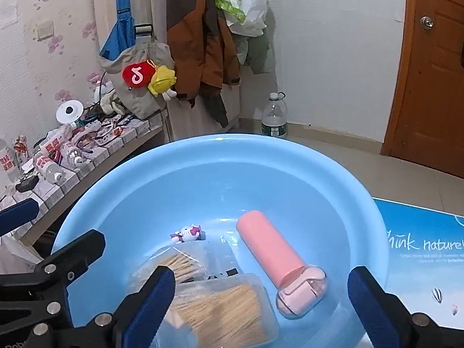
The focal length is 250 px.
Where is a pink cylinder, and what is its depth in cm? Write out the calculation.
Location: (275, 255)
Edge pixels: (254, 256), (280, 234)
Span in the image = √((280 − 254)² + (256 − 234)²) = 34 px
True span ≈ 3.2 cm
Depth = focal length × true span ÷ span in the image = 250 × 3.2 ÷ 34 = 23.5 cm
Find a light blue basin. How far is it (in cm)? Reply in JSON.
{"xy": [207, 180], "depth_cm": 27.0}
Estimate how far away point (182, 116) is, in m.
1.08
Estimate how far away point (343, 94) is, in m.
1.34
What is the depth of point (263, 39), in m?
1.06
